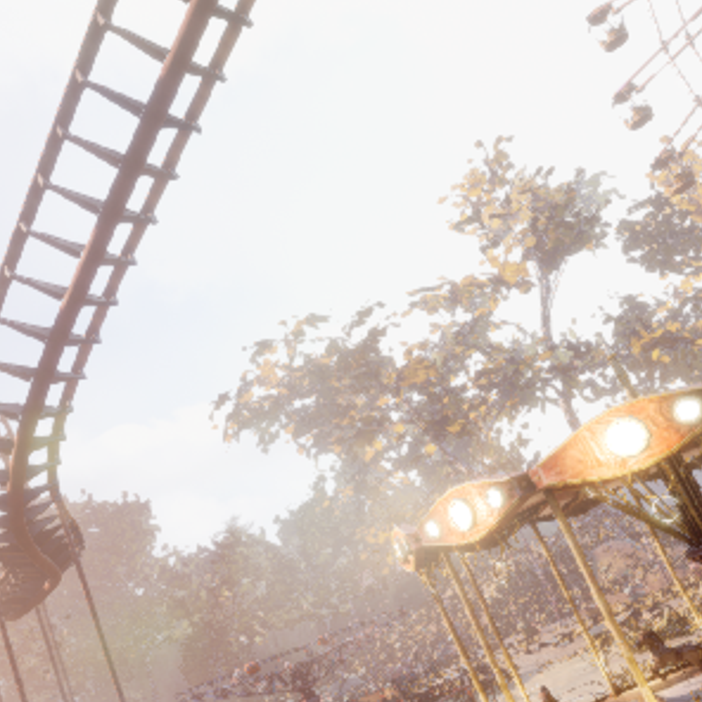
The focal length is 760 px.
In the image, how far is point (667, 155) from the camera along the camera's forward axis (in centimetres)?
5584

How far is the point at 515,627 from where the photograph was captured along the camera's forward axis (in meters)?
48.9

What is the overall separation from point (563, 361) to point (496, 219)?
43.3 ft

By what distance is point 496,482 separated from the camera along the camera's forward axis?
854 cm

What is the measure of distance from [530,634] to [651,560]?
11365mm

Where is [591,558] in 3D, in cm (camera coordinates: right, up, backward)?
(1575, -1429, -5220)

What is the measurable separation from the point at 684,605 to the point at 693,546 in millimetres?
24138

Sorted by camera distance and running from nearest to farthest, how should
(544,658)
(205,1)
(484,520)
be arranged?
(484,520), (205,1), (544,658)

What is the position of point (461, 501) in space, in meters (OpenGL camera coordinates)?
(1.22, -1.80, -8.89)

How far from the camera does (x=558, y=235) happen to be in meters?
64.2

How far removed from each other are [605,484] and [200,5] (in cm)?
984

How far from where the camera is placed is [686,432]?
7722mm

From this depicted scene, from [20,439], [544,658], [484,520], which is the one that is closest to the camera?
[484,520]

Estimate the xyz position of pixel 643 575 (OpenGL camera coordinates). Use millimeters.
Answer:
(17767, -14271, -48610)

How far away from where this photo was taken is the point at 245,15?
13.3 m

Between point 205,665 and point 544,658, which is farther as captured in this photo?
point 205,665

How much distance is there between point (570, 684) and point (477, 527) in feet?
61.4

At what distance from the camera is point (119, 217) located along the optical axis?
13.3 metres

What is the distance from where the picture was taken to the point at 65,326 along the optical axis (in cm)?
1388

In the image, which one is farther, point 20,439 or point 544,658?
point 544,658

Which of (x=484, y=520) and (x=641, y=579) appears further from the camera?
(x=641, y=579)

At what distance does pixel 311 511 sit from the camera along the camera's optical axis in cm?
5874

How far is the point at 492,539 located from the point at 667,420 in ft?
22.5
